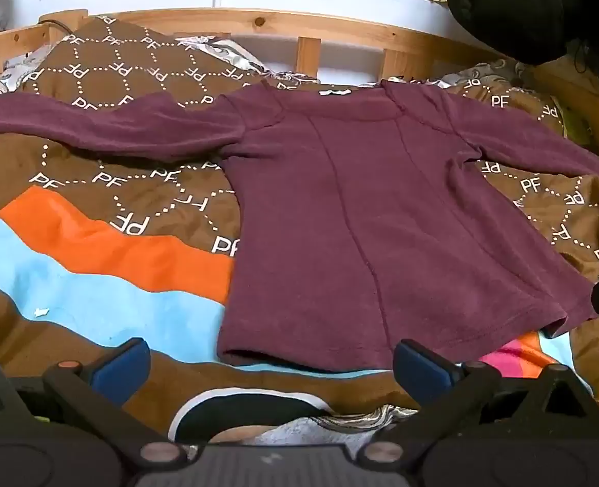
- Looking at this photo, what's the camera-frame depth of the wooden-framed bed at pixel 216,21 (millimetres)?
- around 660 millimetres
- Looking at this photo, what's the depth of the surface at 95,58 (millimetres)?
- around 452 millimetres
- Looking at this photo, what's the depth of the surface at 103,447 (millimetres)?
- around 53 millimetres
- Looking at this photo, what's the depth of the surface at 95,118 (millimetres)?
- around 387 millimetres
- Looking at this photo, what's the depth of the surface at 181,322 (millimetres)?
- around 244 millimetres
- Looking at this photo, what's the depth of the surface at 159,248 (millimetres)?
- around 309 millimetres
